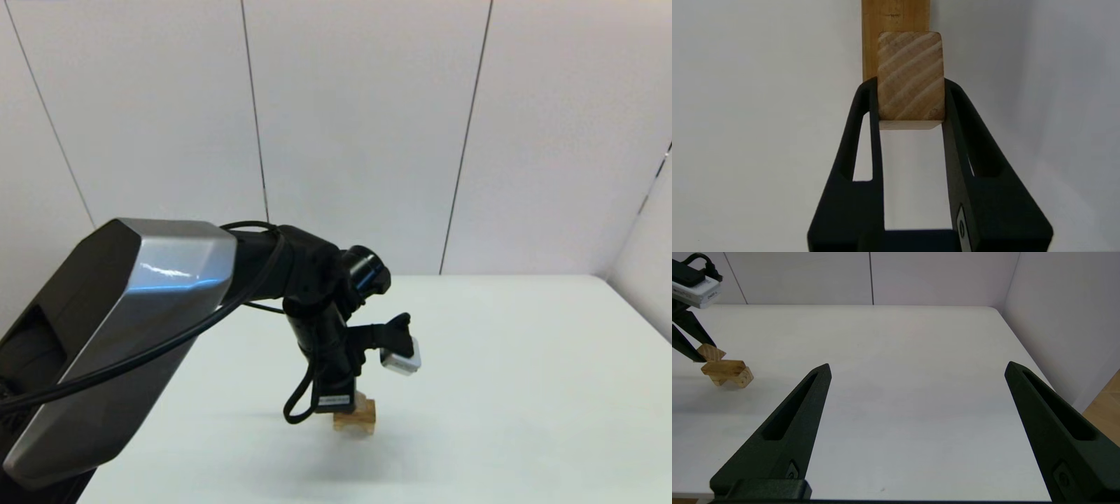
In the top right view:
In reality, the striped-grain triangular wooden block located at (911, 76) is 2.4 cm wide.
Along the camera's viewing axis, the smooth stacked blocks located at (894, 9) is 12.7 cm out.
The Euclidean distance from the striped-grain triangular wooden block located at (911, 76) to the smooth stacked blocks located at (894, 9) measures 3.5 cm.
